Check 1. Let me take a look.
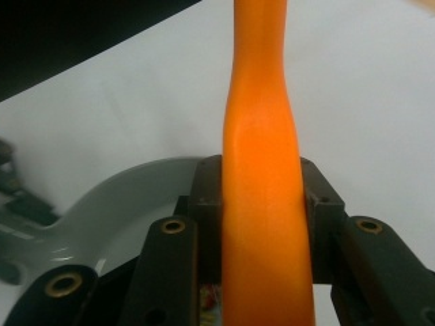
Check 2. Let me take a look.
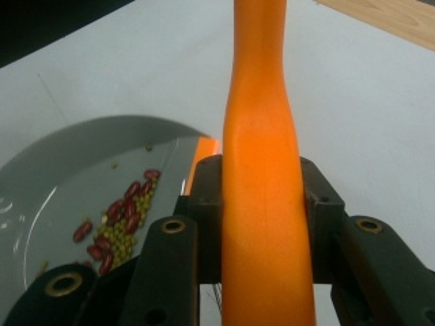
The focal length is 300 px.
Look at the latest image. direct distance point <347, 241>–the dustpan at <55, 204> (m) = 0.23
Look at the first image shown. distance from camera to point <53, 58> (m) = 0.35
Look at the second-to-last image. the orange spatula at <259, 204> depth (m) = 0.08
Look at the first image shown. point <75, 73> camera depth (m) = 0.33
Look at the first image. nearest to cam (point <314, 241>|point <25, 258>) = point <314, 241>
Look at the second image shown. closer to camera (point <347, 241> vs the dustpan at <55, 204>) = point <347, 241>
